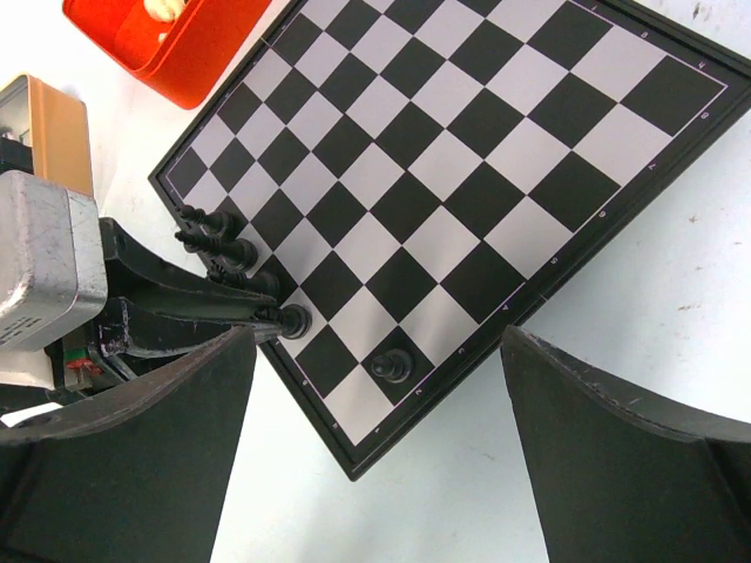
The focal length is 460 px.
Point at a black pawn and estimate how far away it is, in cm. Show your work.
Pixel: (392, 366)
Endpoints: (371, 366), (412, 366)
Apparent size = 412 − 371 = 41 px
True size ≈ 2.5 cm
Depth = focal length × true size ÷ apparent size = 460 × 2.5 ÷ 41 = 28.0 cm
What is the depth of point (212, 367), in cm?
11.2
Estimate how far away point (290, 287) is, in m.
0.32
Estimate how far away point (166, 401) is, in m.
0.09
